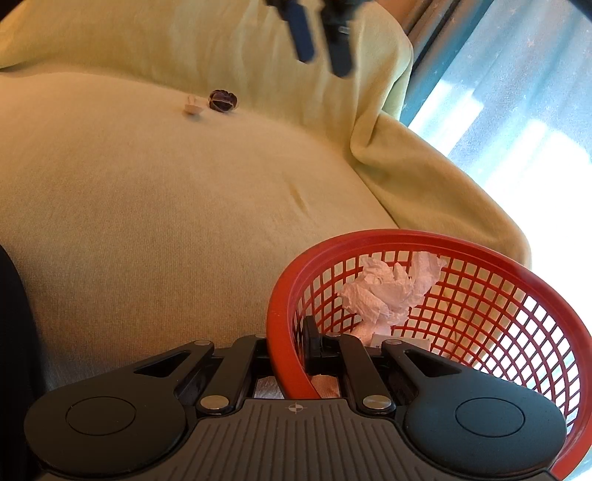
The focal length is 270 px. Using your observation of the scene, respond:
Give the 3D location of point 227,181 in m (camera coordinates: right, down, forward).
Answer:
(-0.083, -0.091, 0.319)

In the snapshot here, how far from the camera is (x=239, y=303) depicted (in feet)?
0.704

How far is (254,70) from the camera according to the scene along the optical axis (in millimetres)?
502

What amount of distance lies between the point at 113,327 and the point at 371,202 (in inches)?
18.89

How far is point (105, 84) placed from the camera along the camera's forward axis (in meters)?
0.323

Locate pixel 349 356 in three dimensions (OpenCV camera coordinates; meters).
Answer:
(0.017, 0.031, 0.079)

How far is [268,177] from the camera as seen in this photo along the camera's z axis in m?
0.372

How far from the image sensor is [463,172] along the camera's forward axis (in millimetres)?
361

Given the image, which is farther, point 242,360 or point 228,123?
point 228,123

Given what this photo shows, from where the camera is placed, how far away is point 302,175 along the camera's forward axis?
17.07 inches

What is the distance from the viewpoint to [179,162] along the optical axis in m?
0.292

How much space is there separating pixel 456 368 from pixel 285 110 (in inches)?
26.22

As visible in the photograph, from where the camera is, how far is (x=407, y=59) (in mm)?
555

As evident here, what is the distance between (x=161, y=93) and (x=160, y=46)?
0.472ft

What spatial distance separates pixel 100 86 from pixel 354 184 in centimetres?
53.2

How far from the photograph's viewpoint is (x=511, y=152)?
45.2 centimetres

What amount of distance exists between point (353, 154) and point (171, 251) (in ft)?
1.795

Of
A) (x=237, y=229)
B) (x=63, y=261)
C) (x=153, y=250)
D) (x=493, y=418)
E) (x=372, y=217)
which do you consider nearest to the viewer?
(x=493, y=418)

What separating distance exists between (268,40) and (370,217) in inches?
17.50

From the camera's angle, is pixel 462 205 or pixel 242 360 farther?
pixel 462 205

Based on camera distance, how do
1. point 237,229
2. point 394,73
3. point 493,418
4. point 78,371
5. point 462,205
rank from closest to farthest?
1. point 493,418
2. point 78,371
3. point 237,229
4. point 462,205
5. point 394,73

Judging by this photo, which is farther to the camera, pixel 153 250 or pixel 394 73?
pixel 394 73

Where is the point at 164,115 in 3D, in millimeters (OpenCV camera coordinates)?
(-202, -219, 346)
